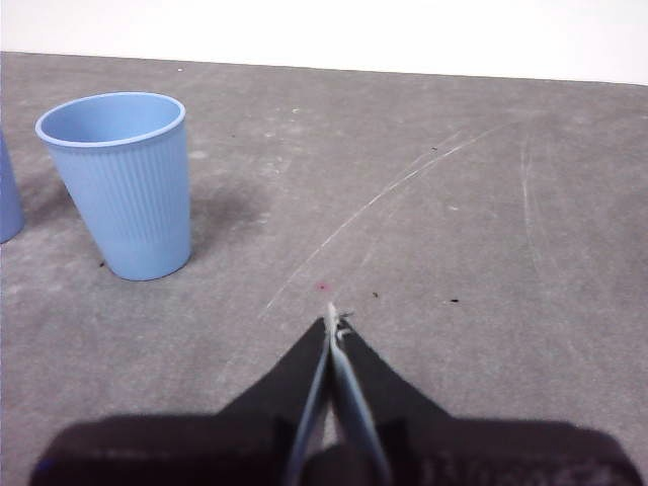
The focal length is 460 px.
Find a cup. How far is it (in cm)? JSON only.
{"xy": [123, 182], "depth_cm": 26.2}
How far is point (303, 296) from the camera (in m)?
0.302
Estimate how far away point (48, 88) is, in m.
0.612
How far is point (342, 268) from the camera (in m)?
0.325
